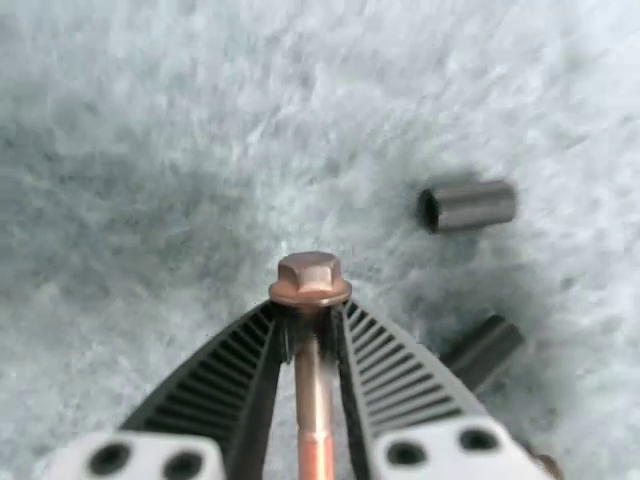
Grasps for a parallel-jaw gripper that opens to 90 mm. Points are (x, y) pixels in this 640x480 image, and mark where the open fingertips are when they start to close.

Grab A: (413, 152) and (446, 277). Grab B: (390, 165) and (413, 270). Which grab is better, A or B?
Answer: A

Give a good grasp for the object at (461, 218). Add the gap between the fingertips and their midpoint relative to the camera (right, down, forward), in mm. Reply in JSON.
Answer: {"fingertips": [[453, 157], [472, 260]], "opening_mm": 40, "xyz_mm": [54, -12, 171]}

